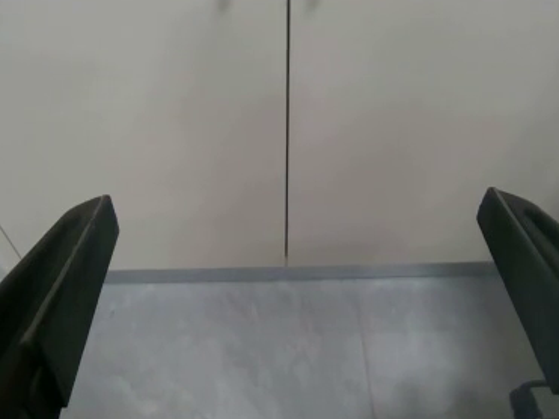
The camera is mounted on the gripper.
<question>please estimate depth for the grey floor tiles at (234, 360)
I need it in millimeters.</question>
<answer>726</answer>
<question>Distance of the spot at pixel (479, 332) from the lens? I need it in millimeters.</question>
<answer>776</answer>
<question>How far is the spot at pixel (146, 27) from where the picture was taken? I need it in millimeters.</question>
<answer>450</answer>
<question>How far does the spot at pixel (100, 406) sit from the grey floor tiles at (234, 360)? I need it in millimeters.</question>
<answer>198</answer>
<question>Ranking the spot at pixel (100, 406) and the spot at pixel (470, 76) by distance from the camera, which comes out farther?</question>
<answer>spot at pixel (100, 406)</answer>
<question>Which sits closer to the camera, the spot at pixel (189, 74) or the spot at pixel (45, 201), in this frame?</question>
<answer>spot at pixel (189, 74)</answer>
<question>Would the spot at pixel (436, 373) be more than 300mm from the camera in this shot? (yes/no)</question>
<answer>Yes</answer>
